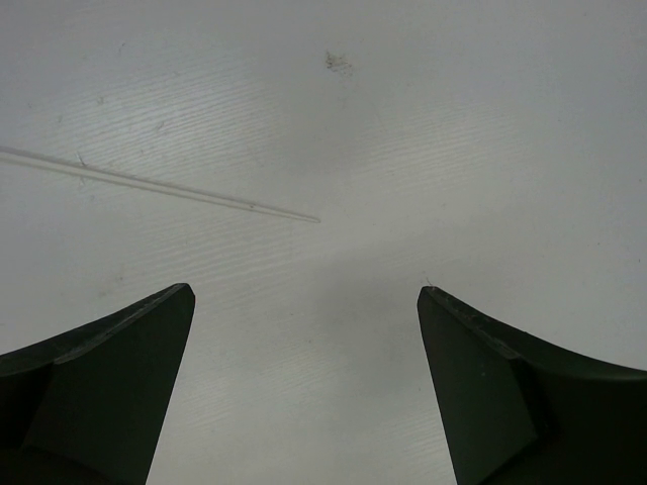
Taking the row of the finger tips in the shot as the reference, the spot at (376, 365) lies below it.
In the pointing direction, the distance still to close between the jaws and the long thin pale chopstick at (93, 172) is 5.2 inches.
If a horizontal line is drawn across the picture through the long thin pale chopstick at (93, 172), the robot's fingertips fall below it.
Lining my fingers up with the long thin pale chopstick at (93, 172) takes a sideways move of 6.0 inches left.
